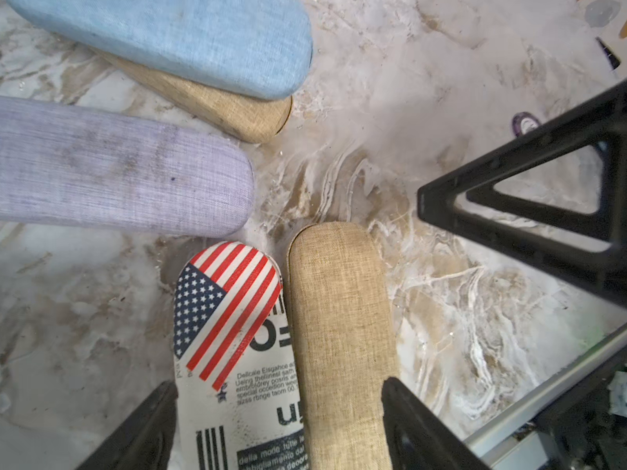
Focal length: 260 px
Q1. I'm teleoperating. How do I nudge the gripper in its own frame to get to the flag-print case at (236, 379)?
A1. left: 21 millimetres, down: 28 millimetres, forward: 27 millimetres

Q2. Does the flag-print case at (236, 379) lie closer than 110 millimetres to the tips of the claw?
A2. yes

